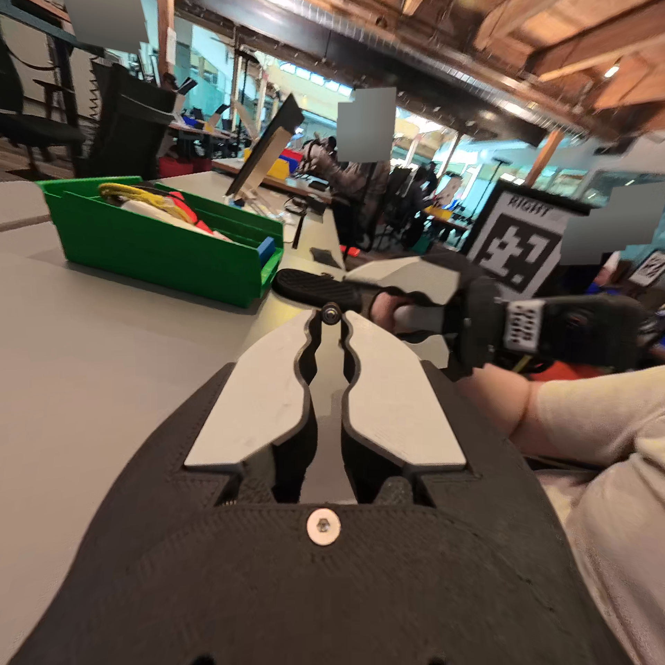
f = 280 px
Tell me the distance from the viewpoint to pixel (53, 92). (Unit: feet) Digits only.
Answer: 7
Tell me if pixel (64, 115) is farther away than pixel (15, 628). Answer yes or no.
Answer: Yes.
Let me know the depth of pixel (18, 283). (Unit: feet) Digits only.
Answer: 1
depth of pixel (549, 123)
(Unit: feet) Digits only.
Answer: 16
Pixel (133, 462) and pixel (87, 60): which is further from the camera?
Answer: pixel (87, 60)
What distance separates pixel (133, 462) from pixel (549, 123), in feet? Digits only.
Answer: 24
Q: distance between pixel (64, 115) and pixel (18, 283), in feet? Digits only.
Answer: 10
How far is pixel (53, 92) located from pixel (87, 60), in feet? Digits only.
Answer: 8
